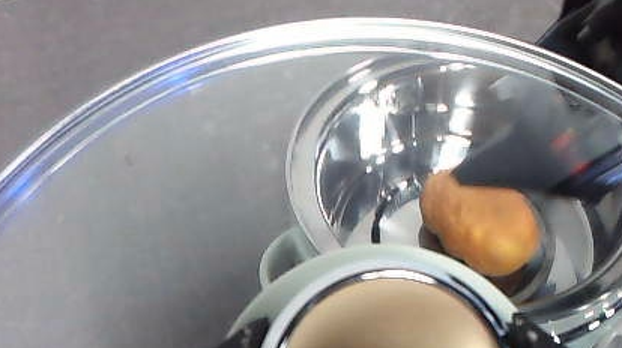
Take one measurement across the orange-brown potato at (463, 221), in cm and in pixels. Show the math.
Physical size ≈ 8.3 cm
Opposite edges: (421, 210), (539, 243)
Size in the image = √((539 - 421)² + (243 - 210)²) = 123 px
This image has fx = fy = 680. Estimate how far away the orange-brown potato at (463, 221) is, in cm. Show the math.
Depth = focal length × physical size / size in the image = 680 × 8.3 / 123 = 45.9 cm
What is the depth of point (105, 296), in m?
0.525
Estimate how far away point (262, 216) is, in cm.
56.0
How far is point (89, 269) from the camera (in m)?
0.539
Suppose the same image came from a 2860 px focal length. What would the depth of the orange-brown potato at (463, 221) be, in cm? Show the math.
Depth = focal length × physical size / size in the image = 2860 × 8.3 / 123 = 193.0 cm
